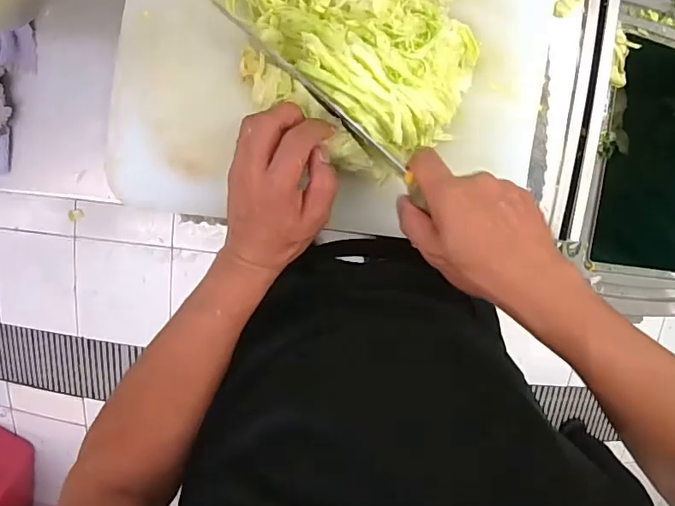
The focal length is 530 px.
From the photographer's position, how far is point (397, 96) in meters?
0.398

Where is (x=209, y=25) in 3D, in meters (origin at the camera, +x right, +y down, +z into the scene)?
(-0.117, -0.199, 0.426)

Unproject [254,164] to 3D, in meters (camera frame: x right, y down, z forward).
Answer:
(-0.063, -0.067, 0.391)

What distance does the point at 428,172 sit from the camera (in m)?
0.375

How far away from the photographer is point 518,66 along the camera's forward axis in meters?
0.447

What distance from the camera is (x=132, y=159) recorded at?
1.485 feet

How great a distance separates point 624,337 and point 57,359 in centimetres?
155.3

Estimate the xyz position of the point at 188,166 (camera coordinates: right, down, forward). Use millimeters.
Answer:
(-133, -76, 455)

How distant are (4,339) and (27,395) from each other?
0.618 ft

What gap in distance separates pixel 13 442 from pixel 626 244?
185.4cm

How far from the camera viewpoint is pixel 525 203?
36.2 cm

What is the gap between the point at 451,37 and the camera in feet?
1.381

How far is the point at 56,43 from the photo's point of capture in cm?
45.2

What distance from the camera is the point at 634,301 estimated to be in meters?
0.713

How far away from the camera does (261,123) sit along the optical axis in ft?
1.275

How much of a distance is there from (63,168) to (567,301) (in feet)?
1.560

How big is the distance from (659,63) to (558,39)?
0.648 meters
